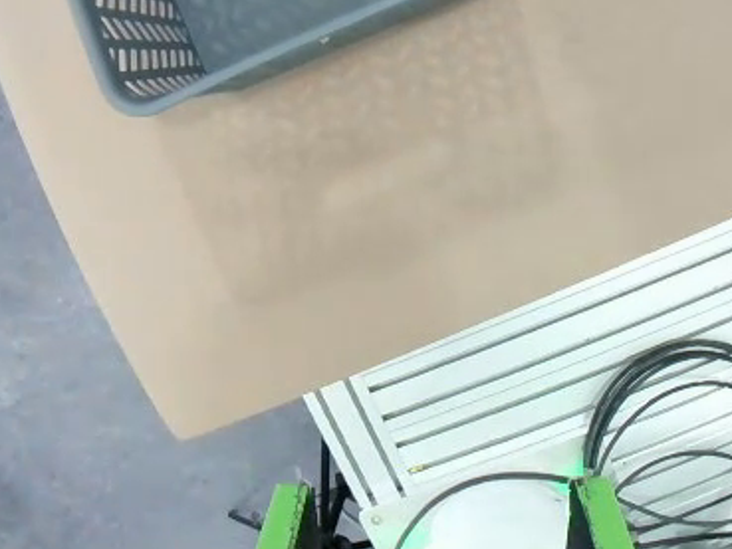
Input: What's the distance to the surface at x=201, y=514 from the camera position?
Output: About 1.56 m
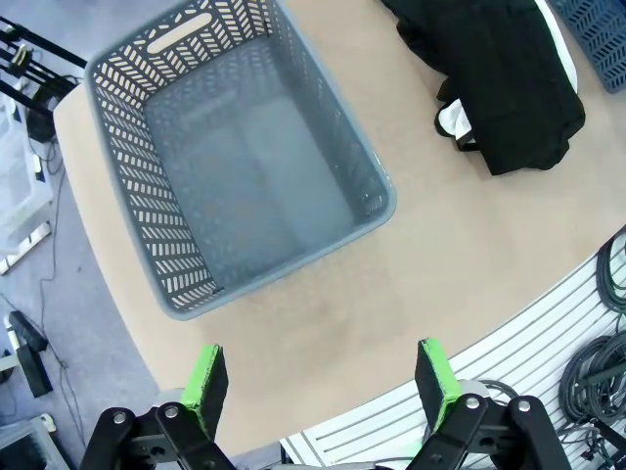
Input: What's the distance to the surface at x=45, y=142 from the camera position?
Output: About 1.39 m
